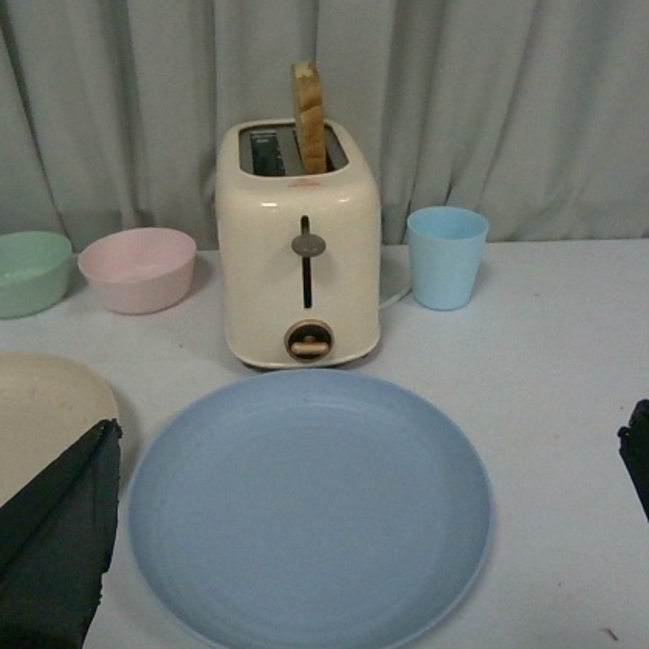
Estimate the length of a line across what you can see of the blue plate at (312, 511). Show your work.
Real span ≈ 22.0 cm
Edge pixels: (129, 509), (491, 509)
Span in pixels = 491 - 129 = 362 px
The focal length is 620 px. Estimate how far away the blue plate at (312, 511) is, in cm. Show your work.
Distance from the camera = focal length × real span / span in pixels = 620 × 22.0 / 362 = 37.7 cm
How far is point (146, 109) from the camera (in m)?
0.604
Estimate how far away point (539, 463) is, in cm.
43.0
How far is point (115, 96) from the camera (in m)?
0.601
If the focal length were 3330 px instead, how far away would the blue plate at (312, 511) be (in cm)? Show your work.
Distance from the camera = focal length × real span / span in pixels = 3330 × 22.0 / 362 = 202.4 cm
